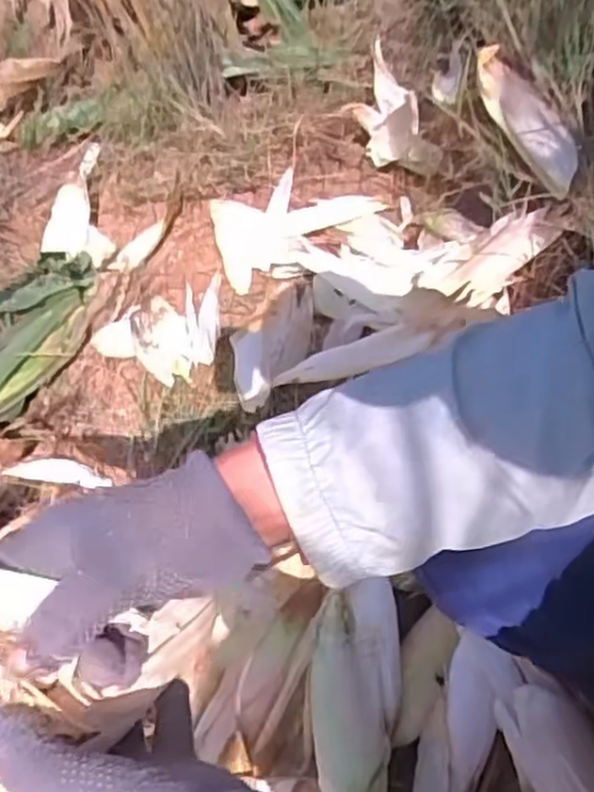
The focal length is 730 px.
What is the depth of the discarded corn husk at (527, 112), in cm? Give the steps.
Edges: (478, 51), (573, 178)
Real size ≈ 20.4 cm
Size in the image = √((573 − 478)² + (178 − 51)²) = 159 px
Distance from the camera = focal length × real size / size in the image = 730 × 20.4 / 159 = 93.7 cm
